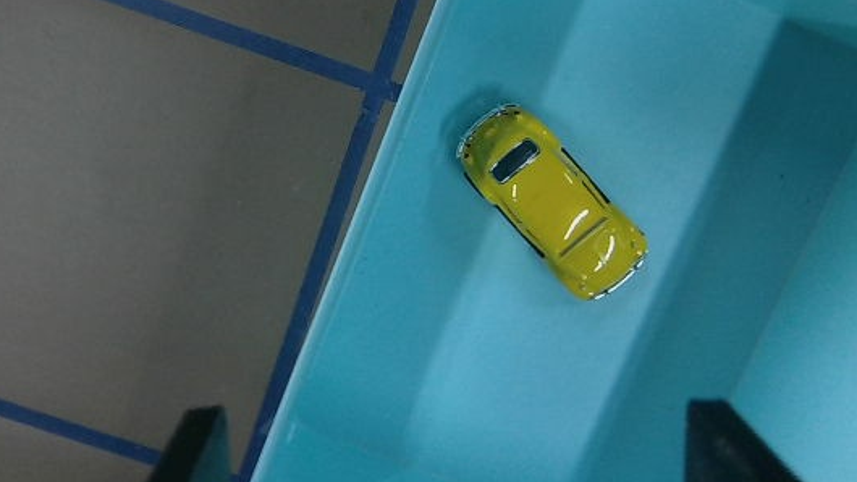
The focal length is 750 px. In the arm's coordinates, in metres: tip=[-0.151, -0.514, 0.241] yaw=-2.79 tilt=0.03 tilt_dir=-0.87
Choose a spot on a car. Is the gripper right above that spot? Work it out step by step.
Car: pixel (513, 157)
Going straight down, the gripper lands at: (425, 222)
Gap right in the image ≈ 0.042 m
Gap up in the image ≈ 0.037 m
Image right, in the arm's axes = (cos(yaw), sin(yaw)) = (cos(-2.79), sin(-2.79)) = (-0.939, -0.344)
Image up, in the arm's axes = (-sin(yaw), cos(yaw)) = (0.344, -0.939)
Move = gap right × image right + gap up × image up = 0.042 × (-0.939, -0.344) + 0.037 × (0.344, -0.939) = (-0.027, -0.049) m
Goal = tip + move = (-0.151, -0.514) + (-0.027, -0.049) = (-0.178, -0.563) m
Distance to move = √((-0.027)² + (-0.049)²) = 0.056 m
Lined up (within 0.02 m)? 0.056 ≥ 0.02, so no
